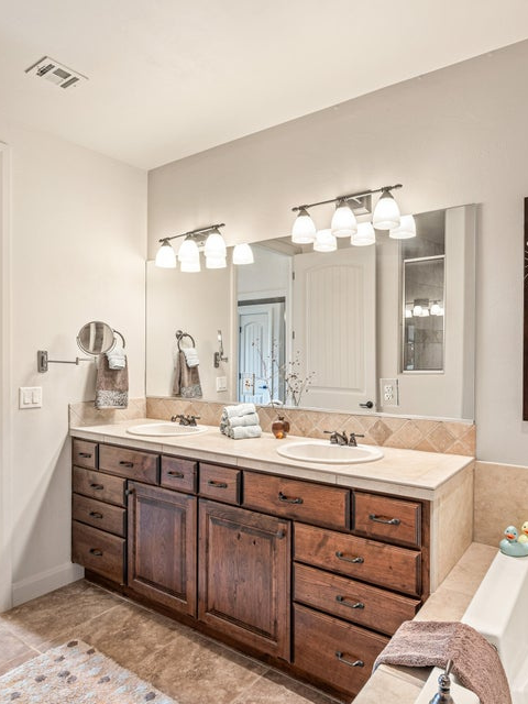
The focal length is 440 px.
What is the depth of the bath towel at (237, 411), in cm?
247.1
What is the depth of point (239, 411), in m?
2.44
